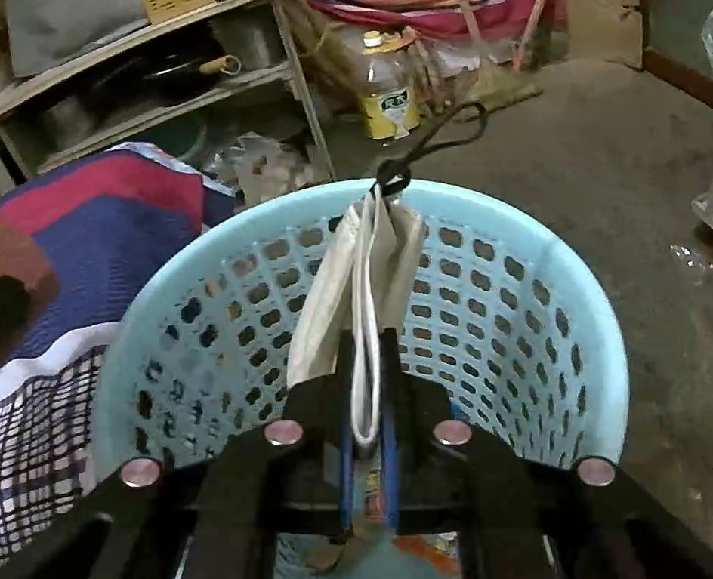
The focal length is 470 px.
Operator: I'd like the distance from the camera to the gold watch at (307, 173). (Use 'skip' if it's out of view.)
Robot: skip
Operator: For this image, determine the depth of point (683, 19).
Robot: 0.991 m.
Operator: Straight-line distance, point (523, 98) to the light-blue perforated basket at (521, 298)? (Use 'skip' if it's out of view.)
Robot: 1.268 m.
